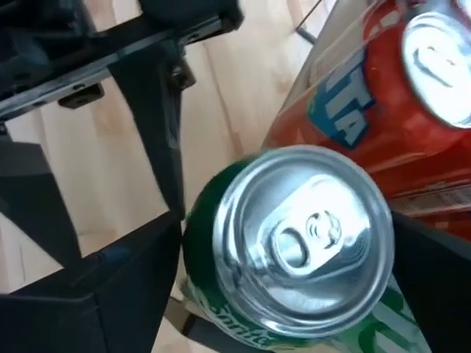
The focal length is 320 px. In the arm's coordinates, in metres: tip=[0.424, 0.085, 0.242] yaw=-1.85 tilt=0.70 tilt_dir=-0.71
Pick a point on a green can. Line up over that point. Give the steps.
Green can: pixel (286, 251)
Going straight down, the gripper lands at: (291, 228)
Error right in the picture ≈ -0.011 m
Error up in the picture ≈ -0.008 m
Picture right, in the arm's axes = (cos(yaw), sin(yaw)) = (cos(-1.85), sin(-1.85)) = (-0.276, -0.961)
Picture up, in the arm's axes = (-sin(yaw), cos(yaw)) = (0.961, -0.276)
Move = error right × picture right + error up × picture up = -0.011 × (-0.276, -0.961) + (-0.008) × (0.961, -0.276) = (-0.005, 0.013) m
Target = tip + move = (0.424, 0.085) + (-0.005, 0.013) = (0.419, 0.098) m
Length of the move = √((-0.005)² + 0.013²) = 0.014 m
Lined up before moving (within 0.02 m)? 0.014 < 0.02, so yes
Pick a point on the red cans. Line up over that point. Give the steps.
Red cans: pixel (429, 118)
Going straight down, the gripper lands at: (291, 228)
Error right in the picture ≈ 0.059 m
Error up in the picture ≈ 0.046 m
Picture right, in the arm's axes = (cos(yaw), sin(yaw)) = (cos(-1.85), sin(-1.85)) = (-0.276, -0.961)
Picture up, in the arm's axes = (-sin(yaw), cos(yaw)) = (0.961, -0.276)
Move = error right × picture right + error up × picture up = 0.059 × (-0.276, -0.961) + 0.046 × (0.961, -0.276) = (0.028, -0.069) m
Target = tip + move = (0.424, 0.085) + (0.028, -0.069) = (0.452, 0.016) m
Length of the move = √(0.028² + (-0.069)²) = 0.074 m
Lined up before moving (within 0.02 m)? 0.074 ≥ 0.02, so no
